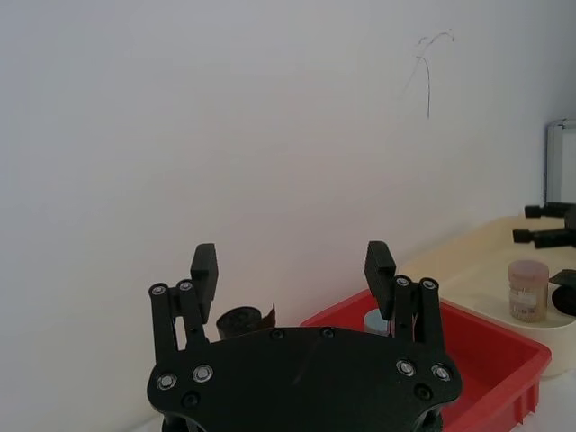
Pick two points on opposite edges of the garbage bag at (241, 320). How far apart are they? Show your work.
Real span ≈ 6.1 cm
Edges: (216, 327), (275, 311)
Span in pixels = sqrt((275 - 216)^2 + (327 - 311)^2) = 61 px
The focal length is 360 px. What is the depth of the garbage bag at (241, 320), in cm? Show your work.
Depth = focal length * real span / span in pixels = 360 * 6.1 / 61 = 36.0 cm
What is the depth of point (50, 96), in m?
0.38
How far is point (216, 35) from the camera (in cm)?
45.5
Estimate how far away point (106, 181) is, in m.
0.42
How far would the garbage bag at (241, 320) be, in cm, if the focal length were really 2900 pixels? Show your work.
Depth = focal length * real span / span in pixels = 2900 * 6.1 / 61 = 290.0 cm
